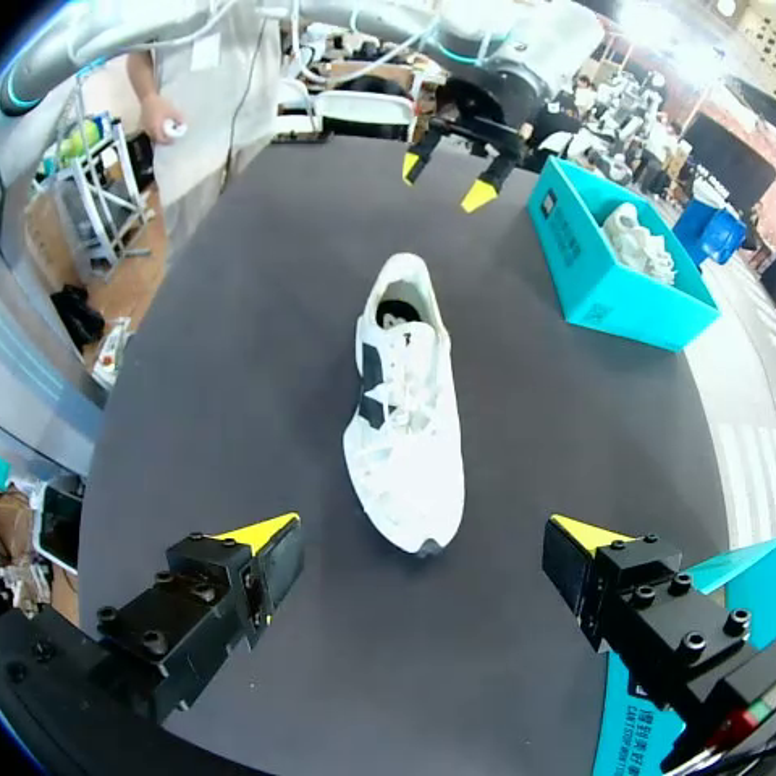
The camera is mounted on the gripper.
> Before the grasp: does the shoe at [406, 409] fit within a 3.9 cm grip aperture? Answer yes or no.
no
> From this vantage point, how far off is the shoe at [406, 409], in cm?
29.1
